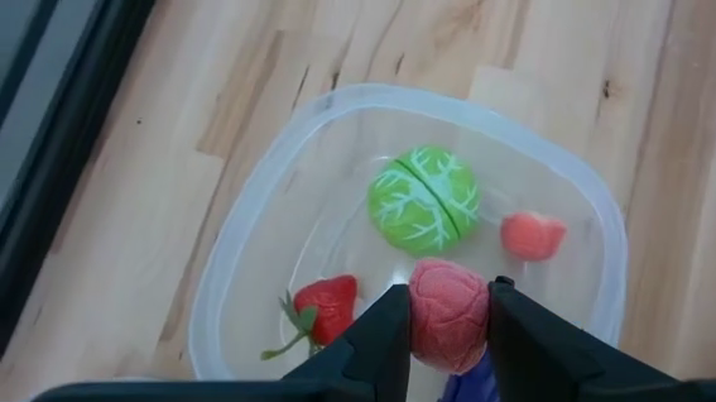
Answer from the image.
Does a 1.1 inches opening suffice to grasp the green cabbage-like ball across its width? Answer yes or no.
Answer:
no
